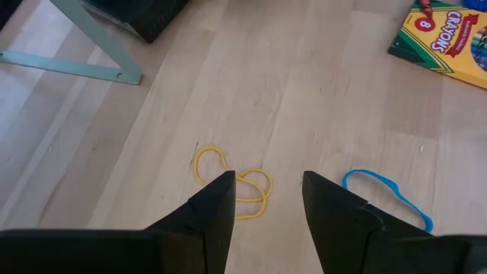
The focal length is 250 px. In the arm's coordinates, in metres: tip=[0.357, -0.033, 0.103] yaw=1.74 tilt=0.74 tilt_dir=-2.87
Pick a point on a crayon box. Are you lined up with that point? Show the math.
Crayon box: at (440, 43)
Spot straight below the gripper: (270, 209)
Offset right in the image ≈ 0.166 m
Offset up in the image ≈ 0.147 m
Image right, in the arm's axes = (cos(yaw), sin(yaw)) = (cos(1.74), sin(1.74)) = (-0.168, 0.986)
Image up, in the arm's axes = (-sin(yaw), cos(yaw)) = (-0.986, -0.168)
Move = offset right × image right + offset up × image up = 0.166 × (-0.168, 0.986) + 0.147 × (-0.986, -0.168) = (-0.173, 0.139) m
New position = tip + move = (0.357, -0.033) + (-0.173, 0.139) = (0.184, 0.106) m
Length of the move = √((-0.173)² + 0.139²) = 0.222 m
Lined up (within 0.02 m)? 0.222 ≥ 0.02, so no
